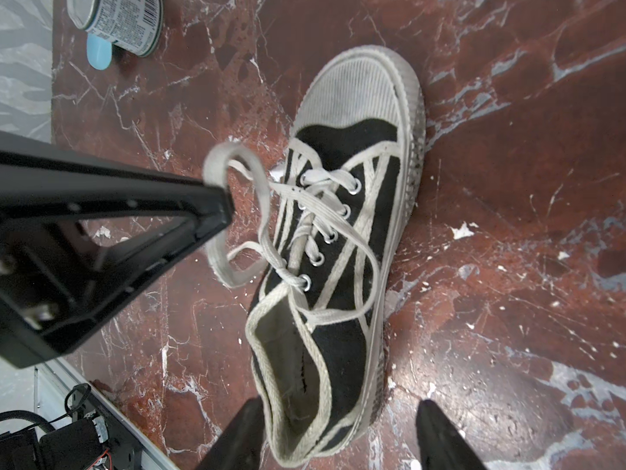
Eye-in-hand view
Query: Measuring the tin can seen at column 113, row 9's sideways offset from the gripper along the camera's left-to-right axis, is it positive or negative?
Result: Negative
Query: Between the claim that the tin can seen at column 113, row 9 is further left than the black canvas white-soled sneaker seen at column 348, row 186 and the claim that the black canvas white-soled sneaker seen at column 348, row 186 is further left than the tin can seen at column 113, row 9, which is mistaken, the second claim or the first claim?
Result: The second claim
